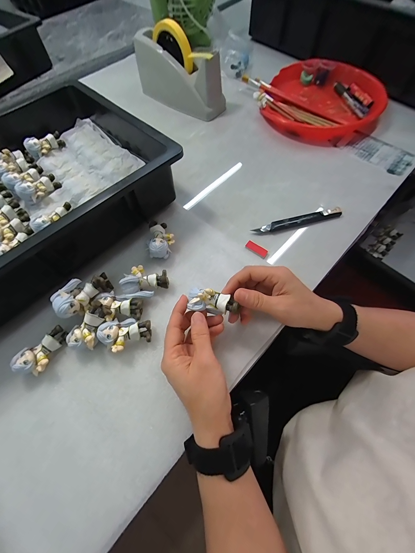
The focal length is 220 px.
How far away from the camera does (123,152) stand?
0.383 meters

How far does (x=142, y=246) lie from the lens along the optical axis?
34.8cm

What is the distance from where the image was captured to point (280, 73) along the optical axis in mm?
523

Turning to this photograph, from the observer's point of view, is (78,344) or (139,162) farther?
(139,162)

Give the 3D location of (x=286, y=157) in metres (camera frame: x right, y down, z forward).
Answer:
(0.150, -0.227, 0.426)

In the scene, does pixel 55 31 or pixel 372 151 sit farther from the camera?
pixel 55 31

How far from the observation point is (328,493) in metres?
0.187

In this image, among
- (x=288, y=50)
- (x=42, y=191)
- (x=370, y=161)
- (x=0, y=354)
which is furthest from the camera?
(x=288, y=50)

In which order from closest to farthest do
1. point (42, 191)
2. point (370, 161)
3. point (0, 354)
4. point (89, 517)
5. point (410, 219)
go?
point (89, 517)
point (0, 354)
point (42, 191)
point (370, 161)
point (410, 219)

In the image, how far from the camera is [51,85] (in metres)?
0.574

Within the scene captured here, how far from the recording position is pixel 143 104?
531 mm

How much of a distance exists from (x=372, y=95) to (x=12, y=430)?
81.2 centimetres

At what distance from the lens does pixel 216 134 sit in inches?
17.70

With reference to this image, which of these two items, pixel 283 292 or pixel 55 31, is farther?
pixel 55 31

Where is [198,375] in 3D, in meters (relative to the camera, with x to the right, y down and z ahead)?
(-0.009, 0.094, 0.213)

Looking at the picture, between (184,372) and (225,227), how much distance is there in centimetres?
23.6

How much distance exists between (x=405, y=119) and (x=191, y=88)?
1.504ft

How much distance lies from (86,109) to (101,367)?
1.589 feet

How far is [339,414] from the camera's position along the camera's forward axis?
0.279 m

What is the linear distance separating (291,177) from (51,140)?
1.464 ft

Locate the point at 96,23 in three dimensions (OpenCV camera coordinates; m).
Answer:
(-0.363, -0.828, 0.732)

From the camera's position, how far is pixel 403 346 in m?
0.274

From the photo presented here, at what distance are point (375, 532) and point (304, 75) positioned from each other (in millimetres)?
739
